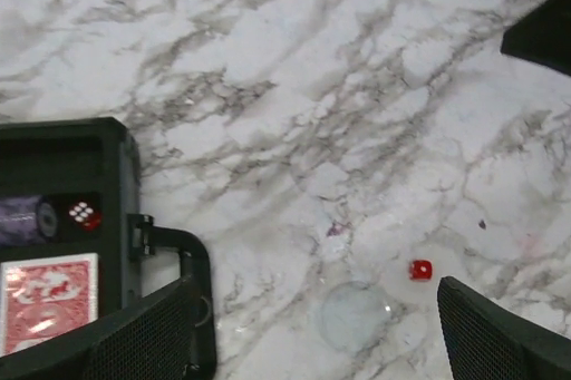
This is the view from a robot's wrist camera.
> Is the red-backed card deck to your left, gripper-wise?
Options: Yes | No
Yes
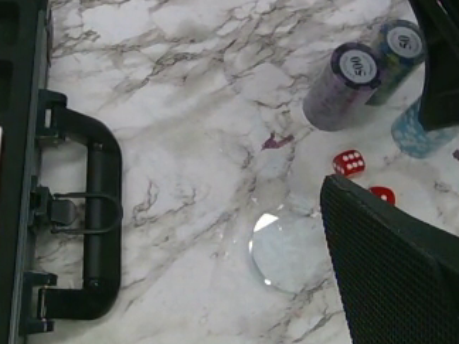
> Is the red die at (349, 163) to your left, gripper-wise?
Options: No | Yes
No
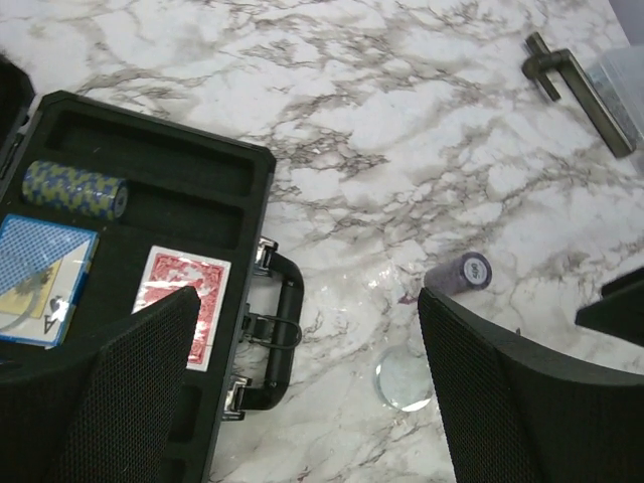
> Is the black case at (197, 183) to your left, gripper-wise?
Options: No | Yes
Yes
